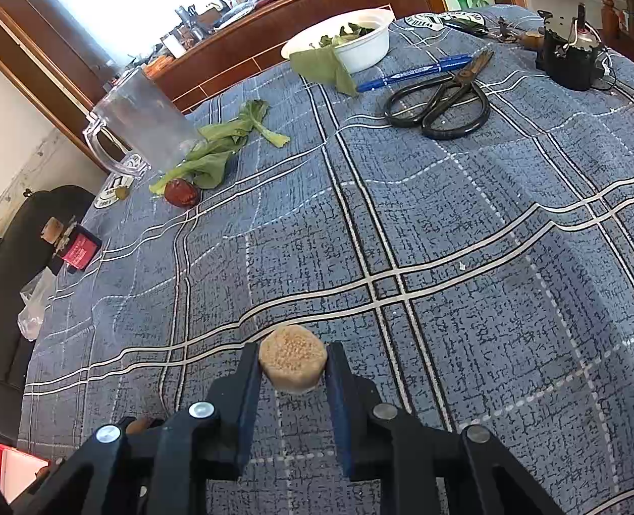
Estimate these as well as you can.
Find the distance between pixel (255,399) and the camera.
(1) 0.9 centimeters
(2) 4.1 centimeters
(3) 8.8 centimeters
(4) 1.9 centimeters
(3) 8.8 centimeters
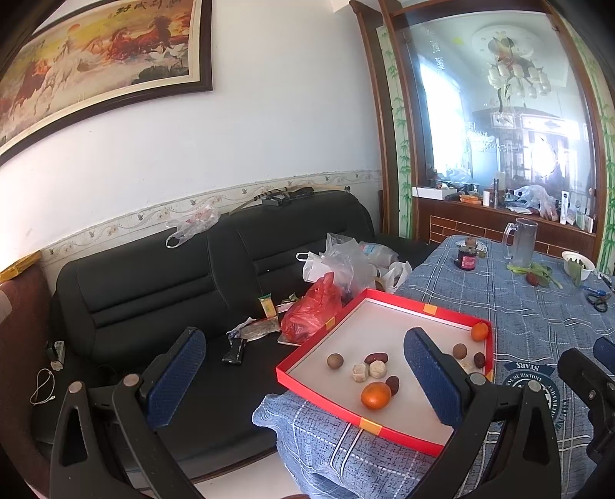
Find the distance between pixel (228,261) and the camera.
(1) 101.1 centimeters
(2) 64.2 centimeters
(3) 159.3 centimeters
(1) 101.1 centimeters
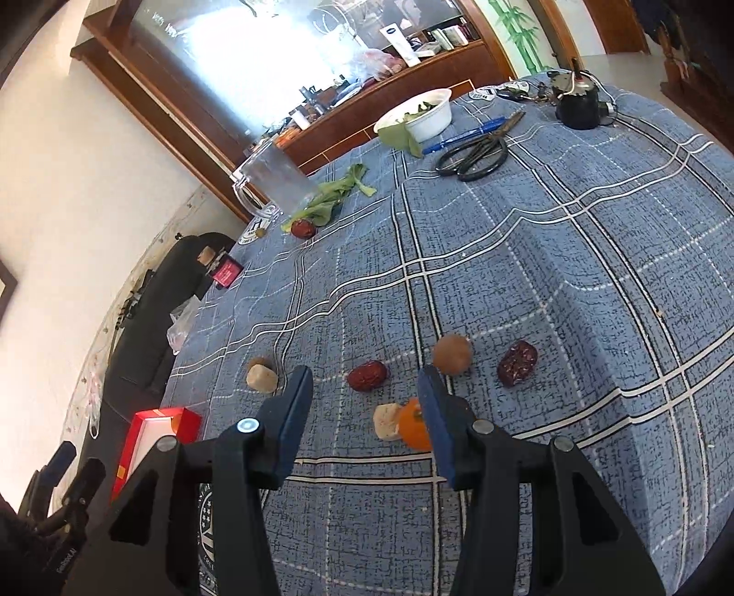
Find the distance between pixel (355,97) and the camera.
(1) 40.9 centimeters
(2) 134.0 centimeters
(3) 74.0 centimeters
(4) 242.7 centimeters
(3) 74.0 centimeters
